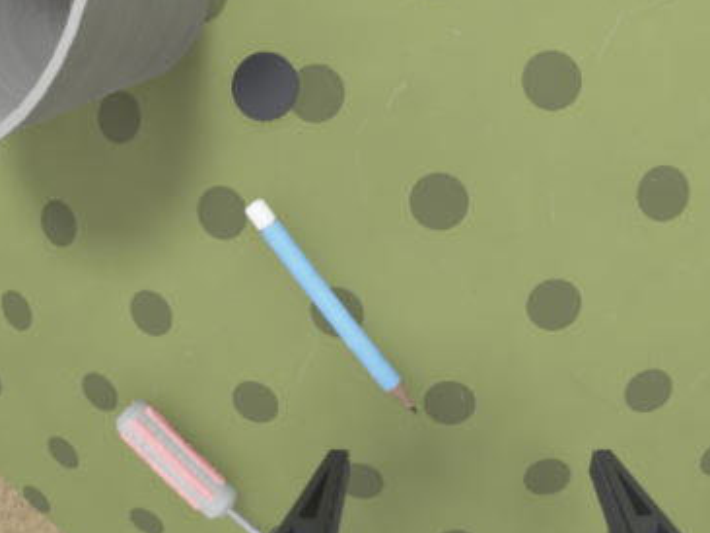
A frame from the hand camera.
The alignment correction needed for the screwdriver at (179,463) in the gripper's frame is 4.3 inches left and 2.4 inches down.
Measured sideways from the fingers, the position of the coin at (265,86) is 2.5 inches left.
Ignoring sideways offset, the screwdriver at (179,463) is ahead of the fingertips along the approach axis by 2.6 inches.
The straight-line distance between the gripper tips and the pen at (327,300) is 3.4 inches.
